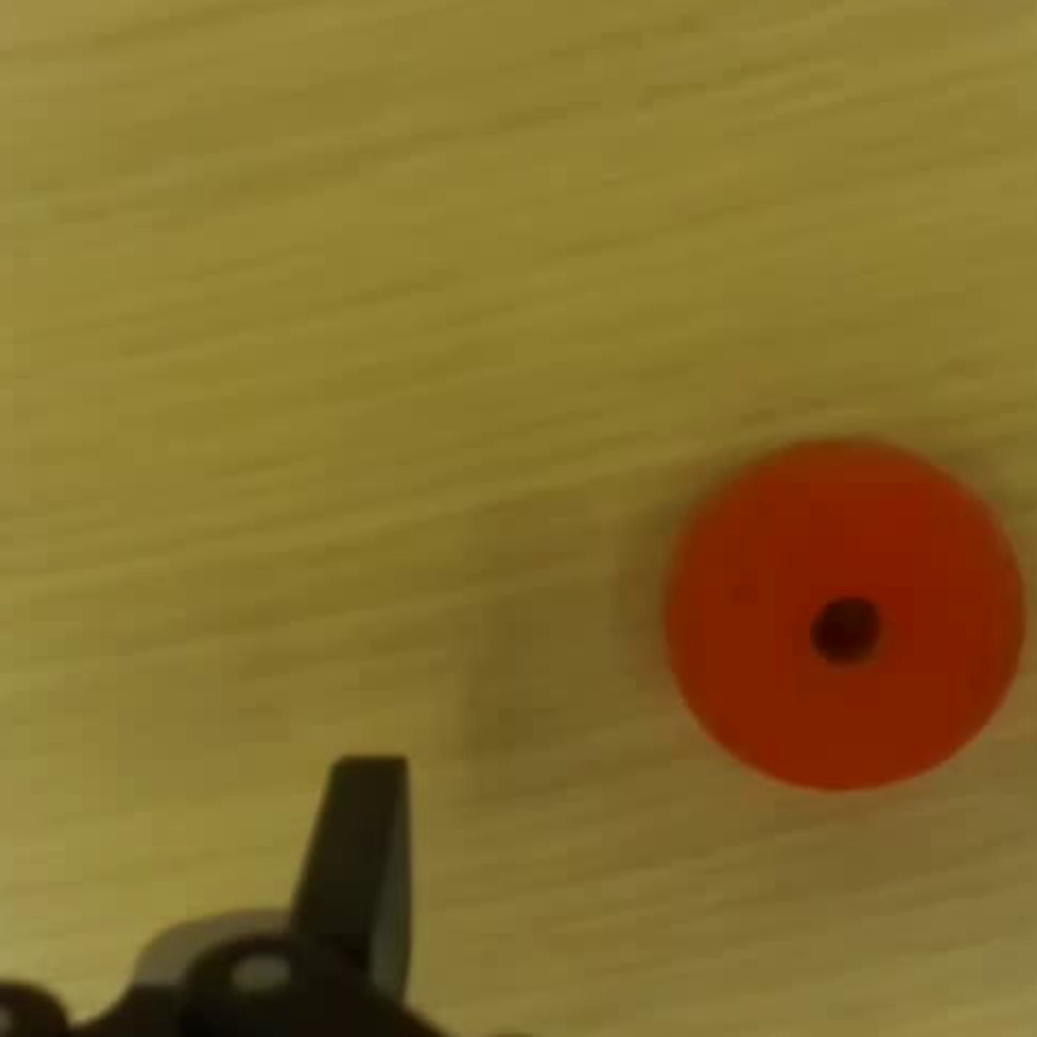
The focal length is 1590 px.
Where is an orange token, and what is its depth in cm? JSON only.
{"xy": [845, 583], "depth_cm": 16.1}
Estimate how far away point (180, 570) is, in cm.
17.0
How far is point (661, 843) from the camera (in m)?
0.181
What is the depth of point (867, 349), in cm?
16.4
